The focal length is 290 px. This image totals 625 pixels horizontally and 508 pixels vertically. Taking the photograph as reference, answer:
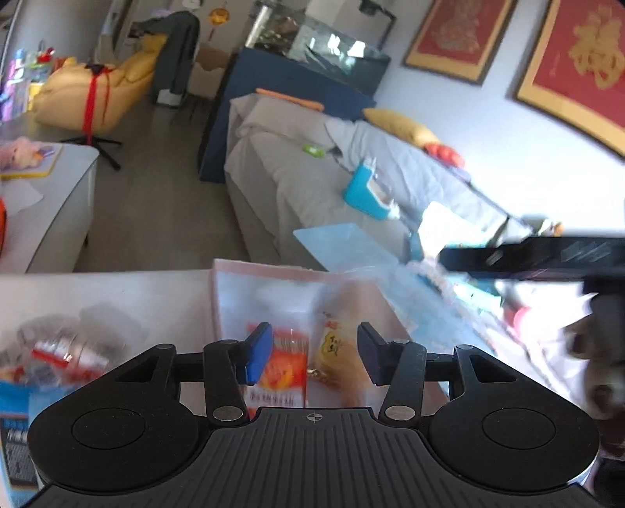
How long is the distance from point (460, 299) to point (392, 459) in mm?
780

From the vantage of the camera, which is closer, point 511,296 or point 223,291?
point 223,291

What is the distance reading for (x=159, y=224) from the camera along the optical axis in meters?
1.235

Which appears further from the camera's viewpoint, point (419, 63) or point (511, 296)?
point (419, 63)

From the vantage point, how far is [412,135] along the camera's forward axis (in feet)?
4.158

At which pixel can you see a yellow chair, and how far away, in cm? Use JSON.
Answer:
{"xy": [98, 94], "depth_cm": 100.1}

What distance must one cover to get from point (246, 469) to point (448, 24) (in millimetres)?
2091

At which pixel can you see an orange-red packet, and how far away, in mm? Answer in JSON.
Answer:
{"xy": [283, 364], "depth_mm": 234}

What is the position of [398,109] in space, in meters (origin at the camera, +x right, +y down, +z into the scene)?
(0.536, -0.943, 1.630)

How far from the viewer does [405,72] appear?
1.577 metres

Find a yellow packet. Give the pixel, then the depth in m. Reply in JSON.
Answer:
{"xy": [338, 352], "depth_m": 0.297}

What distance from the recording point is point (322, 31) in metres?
1.496

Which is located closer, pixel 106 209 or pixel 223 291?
pixel 223 291

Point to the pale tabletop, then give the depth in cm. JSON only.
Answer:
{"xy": [117, 297], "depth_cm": 25.1}

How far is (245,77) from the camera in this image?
141.3 centimetres

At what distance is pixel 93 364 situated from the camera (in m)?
0.153

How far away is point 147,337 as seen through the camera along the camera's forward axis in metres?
0.235

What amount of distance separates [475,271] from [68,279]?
39.5 centimetres

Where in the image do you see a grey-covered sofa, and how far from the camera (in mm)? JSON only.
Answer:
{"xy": [297, 168], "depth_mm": 1114}

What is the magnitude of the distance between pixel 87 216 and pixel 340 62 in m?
1.787

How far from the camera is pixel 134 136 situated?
6.398 feet

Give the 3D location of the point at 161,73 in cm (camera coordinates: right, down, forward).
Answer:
(-83.6, -101.2, 120.3)
